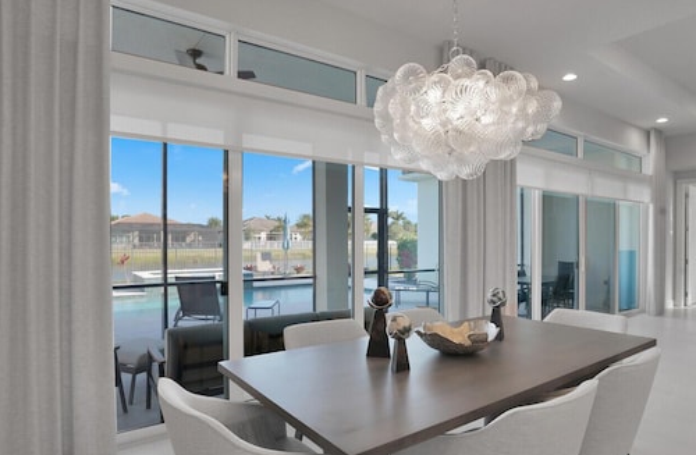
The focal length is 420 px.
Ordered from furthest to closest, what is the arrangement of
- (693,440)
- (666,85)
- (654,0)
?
(666,85) → (654,0) → (693,440)

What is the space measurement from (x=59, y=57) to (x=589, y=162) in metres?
6.09

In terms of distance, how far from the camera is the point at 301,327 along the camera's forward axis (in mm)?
2408

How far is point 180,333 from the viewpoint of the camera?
2.93 metres

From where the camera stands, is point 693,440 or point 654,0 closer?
point 693,440

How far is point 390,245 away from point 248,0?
2265mm

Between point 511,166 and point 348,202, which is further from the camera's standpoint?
point 511,166

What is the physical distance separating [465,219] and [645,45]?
112 inches

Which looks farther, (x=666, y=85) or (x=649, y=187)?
(x=649, y=187)

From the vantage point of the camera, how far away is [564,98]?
541 centimetres

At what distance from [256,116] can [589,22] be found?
289cm

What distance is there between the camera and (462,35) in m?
3.89

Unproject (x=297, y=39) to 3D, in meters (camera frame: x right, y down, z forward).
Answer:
(-0.38, -1.41, 3.25)

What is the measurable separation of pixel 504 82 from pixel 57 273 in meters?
2.55

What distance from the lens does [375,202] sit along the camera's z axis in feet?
12.6

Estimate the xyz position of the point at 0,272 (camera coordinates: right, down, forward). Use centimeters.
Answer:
(-173, 23, 213)

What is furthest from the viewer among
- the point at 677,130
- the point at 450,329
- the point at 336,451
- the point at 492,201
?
the point at 677,130

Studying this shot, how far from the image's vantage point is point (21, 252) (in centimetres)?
220

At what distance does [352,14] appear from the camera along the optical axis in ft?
11.7

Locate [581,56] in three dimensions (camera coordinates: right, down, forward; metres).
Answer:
(2.33, -1.70, 4.26)

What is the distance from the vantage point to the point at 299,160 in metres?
3.41

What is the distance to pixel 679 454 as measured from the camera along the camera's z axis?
2.44 meters

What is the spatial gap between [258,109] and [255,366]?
6.34 feet
